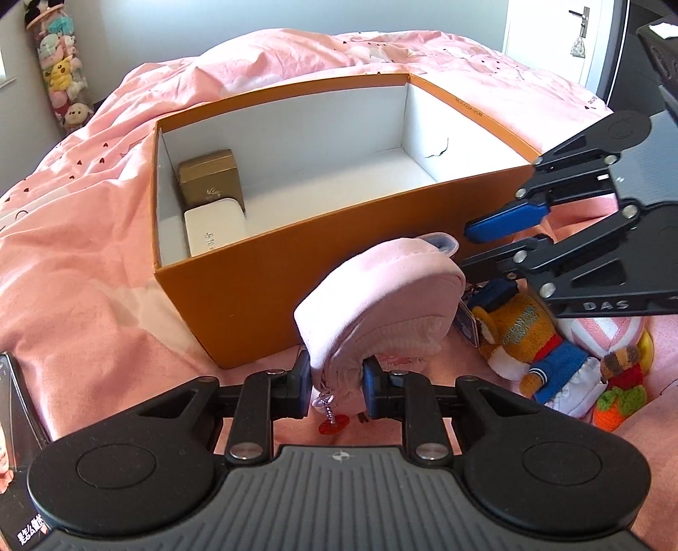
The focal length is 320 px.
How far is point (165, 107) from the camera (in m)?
0.481
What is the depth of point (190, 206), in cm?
27.7
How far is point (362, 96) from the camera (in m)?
0.317
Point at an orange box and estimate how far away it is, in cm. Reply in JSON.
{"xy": [347, 165], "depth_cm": 37.3}
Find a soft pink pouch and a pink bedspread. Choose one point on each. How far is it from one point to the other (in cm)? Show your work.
Soft pink pouch: at (392, 301), depth ≈ 10.7 cm
Pink bedspread: at (97, 339), depth ≈ 13.9 cm
Offset in the image plane ≈ 15.8 cm
Depth offset = 13.9 - 10.7 = 3.2 cm
Straight-line distance = √(offset in the image plane² + depth offset²) = √(15.8² + 3.2²) = 16.1 cm
